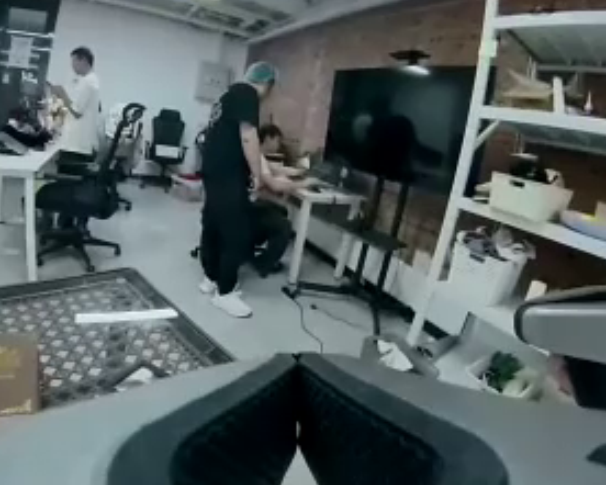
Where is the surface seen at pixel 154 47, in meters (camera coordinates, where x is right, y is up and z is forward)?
(-2.286, 2.953, 4.257)

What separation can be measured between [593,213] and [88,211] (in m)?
3.023

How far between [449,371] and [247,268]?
5.628 ft

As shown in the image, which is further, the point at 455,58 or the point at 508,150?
the point at 455,58

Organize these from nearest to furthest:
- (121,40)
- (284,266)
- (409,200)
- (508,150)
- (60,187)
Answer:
(508,150), (60,187), (409,200), (284,266), (121,40)

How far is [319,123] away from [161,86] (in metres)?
2.899

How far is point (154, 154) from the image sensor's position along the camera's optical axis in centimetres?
447.8

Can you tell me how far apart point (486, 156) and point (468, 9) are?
112.7 centimetres

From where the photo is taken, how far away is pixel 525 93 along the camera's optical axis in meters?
1.222

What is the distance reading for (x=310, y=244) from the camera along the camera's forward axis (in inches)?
137.85

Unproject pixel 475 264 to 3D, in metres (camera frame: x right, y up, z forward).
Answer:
(0.746, -0.109, 1.366)

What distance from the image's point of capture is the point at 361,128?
214.6cm

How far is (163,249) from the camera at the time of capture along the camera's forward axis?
8.953 feet

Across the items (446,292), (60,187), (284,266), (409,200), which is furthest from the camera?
(284,266)

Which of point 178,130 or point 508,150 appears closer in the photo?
point 508,150

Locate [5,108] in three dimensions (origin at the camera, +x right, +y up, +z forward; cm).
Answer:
(-429.4, 178.8, 351.0)

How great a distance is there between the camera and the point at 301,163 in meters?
3.401

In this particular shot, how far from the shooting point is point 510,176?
3.872ft

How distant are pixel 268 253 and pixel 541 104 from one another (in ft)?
6.674

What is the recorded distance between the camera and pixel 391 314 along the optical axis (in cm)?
243.3

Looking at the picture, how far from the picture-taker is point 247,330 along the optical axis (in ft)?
6.434

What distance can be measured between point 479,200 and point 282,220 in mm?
1502

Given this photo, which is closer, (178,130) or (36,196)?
(36,196)
